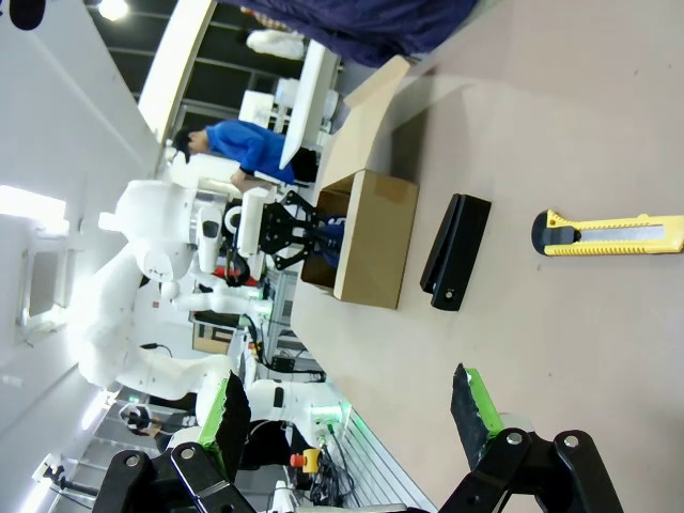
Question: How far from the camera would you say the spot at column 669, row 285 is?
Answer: 18.0 cm

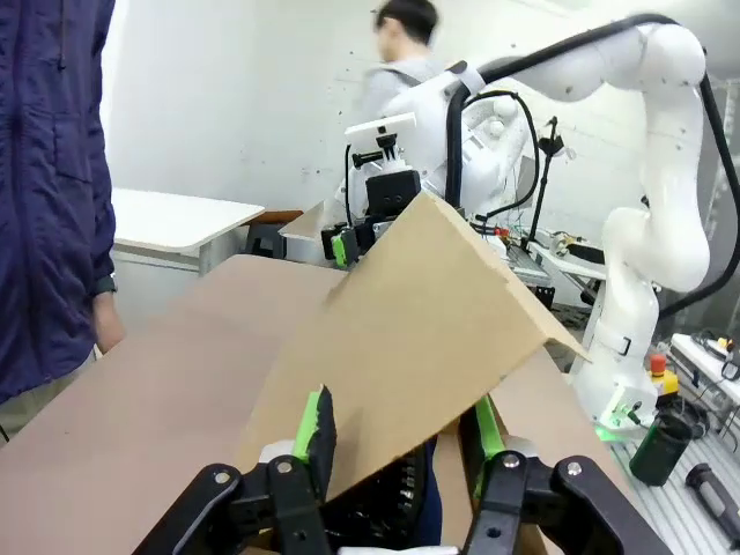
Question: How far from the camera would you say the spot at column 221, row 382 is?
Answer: 42.8 cm

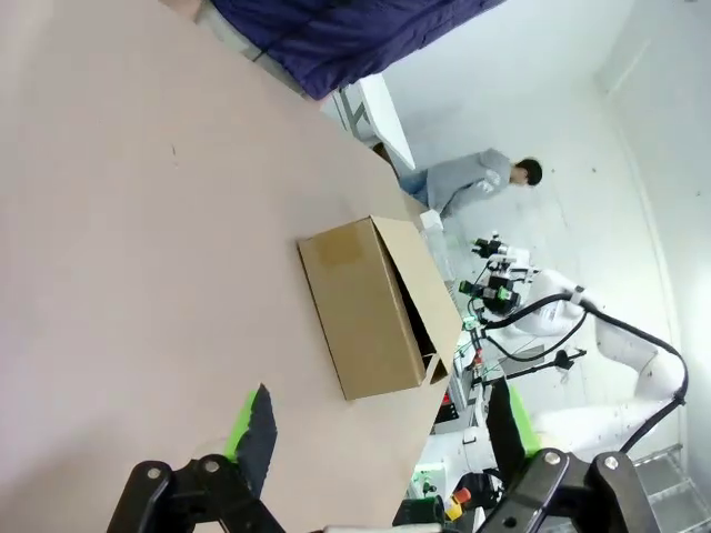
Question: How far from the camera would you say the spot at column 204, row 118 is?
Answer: 32.7 cm

